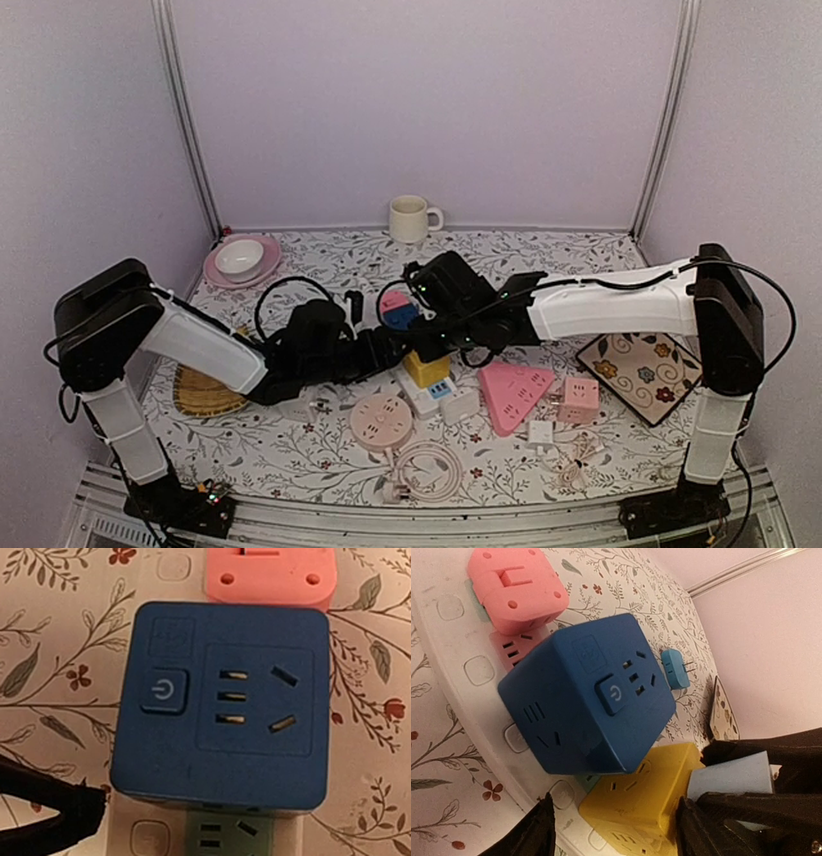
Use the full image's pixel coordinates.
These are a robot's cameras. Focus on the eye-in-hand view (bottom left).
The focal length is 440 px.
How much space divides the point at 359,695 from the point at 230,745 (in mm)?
117

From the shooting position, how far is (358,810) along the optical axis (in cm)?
19.4

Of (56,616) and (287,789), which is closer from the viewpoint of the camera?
(287,789)

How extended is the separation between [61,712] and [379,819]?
0.541 feet

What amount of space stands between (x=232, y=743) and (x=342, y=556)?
0.546 feet

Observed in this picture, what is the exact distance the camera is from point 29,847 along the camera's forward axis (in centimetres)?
15.0

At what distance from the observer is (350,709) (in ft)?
0.69

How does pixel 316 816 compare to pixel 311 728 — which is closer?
pixel 311 728

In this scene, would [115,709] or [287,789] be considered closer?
[287,789]

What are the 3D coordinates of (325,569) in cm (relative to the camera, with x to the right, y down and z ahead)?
(5.1, -5.6, 17.9)

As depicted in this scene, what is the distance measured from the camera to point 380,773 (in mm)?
198

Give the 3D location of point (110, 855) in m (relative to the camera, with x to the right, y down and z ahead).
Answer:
(-0.038, 0.061, 0.168)

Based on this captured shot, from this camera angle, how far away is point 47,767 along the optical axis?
0.21m

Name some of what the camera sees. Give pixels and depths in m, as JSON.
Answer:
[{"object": "blue cube", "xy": [224, 703], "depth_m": 0.121}]

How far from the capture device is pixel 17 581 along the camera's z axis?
248 millimetres

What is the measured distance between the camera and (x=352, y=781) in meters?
0.20

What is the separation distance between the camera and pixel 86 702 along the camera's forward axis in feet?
0.72

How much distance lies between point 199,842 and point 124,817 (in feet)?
0.11
